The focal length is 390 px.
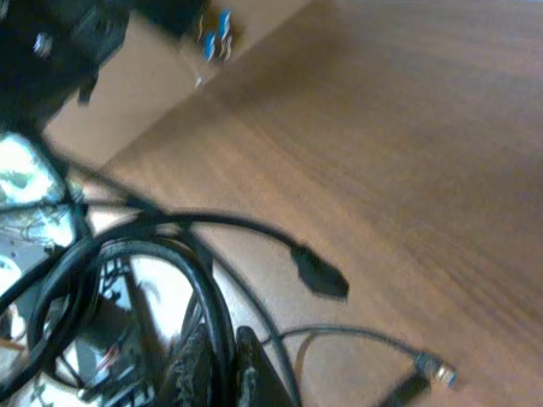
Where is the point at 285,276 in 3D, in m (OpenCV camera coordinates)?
(0.016, 0.090, 0.488)

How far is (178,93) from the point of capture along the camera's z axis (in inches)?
38.00

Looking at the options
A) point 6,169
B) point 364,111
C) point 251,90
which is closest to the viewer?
point 364,111

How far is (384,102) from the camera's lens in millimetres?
616

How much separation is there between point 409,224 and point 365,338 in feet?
0.464

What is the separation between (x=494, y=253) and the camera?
398mm

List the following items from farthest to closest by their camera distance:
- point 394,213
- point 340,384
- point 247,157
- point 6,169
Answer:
point 6,169 > point 247,157 > point 394,213 > point 340,384

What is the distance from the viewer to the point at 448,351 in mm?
360

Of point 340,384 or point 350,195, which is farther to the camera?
point 350,195

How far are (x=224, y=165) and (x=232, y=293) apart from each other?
276mm

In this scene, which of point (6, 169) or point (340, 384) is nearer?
point (340, 384)

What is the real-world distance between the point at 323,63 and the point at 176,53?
365mm

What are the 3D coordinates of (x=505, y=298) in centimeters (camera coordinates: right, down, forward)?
(20.6, 8.4, 36.9)

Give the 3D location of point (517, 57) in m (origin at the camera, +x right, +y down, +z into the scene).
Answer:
(0.325, -0.195, 0.553)

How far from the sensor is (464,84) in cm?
56.5

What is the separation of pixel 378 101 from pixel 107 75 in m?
0.608

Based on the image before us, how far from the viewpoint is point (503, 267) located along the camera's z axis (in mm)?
386

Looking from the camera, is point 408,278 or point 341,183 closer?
point 408,278

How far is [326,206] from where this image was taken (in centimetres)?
53.2

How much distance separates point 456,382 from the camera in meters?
0.342

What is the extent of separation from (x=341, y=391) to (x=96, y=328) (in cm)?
30.2

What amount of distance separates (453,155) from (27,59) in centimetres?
46.8

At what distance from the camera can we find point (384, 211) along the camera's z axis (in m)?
0.487
